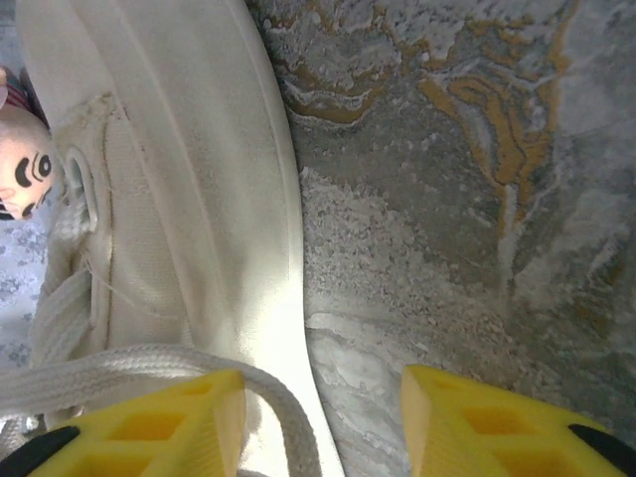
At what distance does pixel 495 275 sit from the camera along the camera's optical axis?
7.9 cm

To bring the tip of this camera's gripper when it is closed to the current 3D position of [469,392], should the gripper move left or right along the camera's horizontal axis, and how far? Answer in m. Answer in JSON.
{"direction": "right", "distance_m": 0.028}

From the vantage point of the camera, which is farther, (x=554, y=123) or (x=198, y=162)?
(x=198, y=162)

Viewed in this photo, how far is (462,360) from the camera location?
9.2 cm

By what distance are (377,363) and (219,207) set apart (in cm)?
6.5

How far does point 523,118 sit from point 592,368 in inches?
1.85

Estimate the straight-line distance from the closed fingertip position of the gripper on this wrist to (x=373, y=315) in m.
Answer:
0.027

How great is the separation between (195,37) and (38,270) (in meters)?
0.716

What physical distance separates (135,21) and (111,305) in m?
0.075

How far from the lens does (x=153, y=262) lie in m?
0.101

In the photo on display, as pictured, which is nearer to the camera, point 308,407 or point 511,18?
point 511,18

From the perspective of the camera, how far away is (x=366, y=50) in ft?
0.283

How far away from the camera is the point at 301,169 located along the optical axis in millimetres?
116

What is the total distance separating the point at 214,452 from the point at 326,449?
9.5cm

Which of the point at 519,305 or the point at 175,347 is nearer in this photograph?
the point at 519,305

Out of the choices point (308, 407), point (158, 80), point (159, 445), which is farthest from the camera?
point (308, 407)

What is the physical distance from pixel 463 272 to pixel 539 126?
3.3 cm

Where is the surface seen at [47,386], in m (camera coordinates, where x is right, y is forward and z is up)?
(-0.071, 0.100, -0.038)

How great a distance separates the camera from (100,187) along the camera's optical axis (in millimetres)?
100

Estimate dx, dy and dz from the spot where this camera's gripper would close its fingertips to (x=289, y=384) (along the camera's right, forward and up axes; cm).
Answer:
(-1.1, 4.3, -1.6)

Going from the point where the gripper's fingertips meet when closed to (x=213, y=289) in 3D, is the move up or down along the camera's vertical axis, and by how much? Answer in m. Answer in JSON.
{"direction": "up", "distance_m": 0.022}

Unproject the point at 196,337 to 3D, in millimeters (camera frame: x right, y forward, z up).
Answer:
(-34, 107, -27)

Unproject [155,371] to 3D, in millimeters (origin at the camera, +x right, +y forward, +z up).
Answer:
(-43, 101, -35)

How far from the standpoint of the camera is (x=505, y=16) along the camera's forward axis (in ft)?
0.210

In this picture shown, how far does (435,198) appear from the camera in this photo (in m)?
0.084

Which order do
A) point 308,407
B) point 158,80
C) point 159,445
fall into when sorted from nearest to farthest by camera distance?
point 159,445, point 158,80, point 308,407

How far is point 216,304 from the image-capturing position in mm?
106
